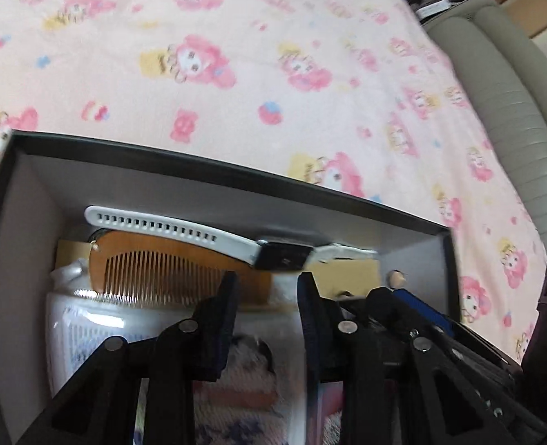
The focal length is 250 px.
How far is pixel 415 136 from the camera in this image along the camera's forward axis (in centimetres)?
38.5

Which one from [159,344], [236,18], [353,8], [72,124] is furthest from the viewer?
[353,8]

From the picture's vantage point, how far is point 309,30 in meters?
0.347

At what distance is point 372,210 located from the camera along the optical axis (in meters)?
0.142

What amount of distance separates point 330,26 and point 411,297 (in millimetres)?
512

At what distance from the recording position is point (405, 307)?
0.133 meters

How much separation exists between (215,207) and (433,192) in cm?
38.1

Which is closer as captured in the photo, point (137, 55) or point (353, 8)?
point (137, 55)

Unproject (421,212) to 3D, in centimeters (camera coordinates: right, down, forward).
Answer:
(22.0, -1.4, 32.9)

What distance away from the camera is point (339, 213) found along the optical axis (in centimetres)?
14.2

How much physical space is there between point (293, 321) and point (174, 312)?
79 mm

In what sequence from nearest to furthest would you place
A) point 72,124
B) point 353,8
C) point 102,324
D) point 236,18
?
point 102,324
point 72,124
point 236,18
point 353,8

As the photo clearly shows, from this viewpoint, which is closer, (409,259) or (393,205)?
(409,259)

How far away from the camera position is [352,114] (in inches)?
12.48

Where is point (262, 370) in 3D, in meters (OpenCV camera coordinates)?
(-0.006, 0.095, 0.142)

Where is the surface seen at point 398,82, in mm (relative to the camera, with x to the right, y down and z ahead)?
(270, -298, 432)

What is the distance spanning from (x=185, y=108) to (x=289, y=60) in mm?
177

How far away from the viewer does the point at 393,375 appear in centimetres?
6.5

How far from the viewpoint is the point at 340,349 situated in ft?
0.240

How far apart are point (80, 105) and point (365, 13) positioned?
0.790m

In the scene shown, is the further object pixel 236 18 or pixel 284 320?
pixel 236 18

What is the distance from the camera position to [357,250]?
0.722 ft

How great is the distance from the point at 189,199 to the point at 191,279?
2.12 inches
